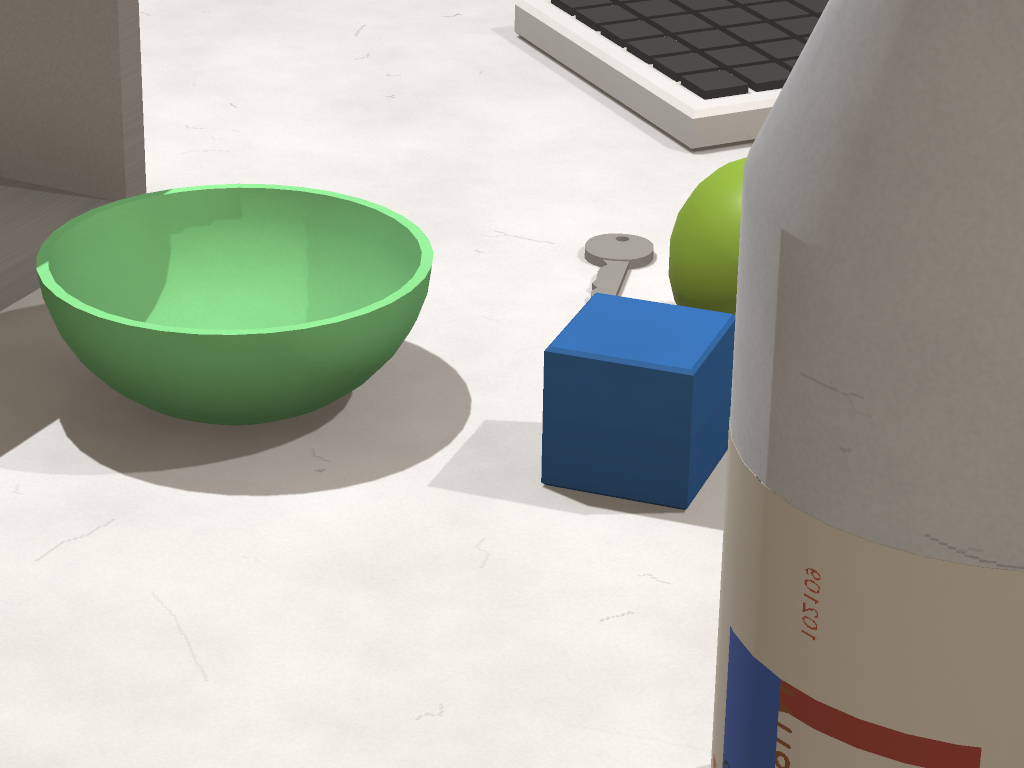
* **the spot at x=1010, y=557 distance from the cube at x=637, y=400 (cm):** 33.2
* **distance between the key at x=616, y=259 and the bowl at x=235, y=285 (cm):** 11.5
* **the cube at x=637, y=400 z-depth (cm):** 67.6
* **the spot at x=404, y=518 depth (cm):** 67.8
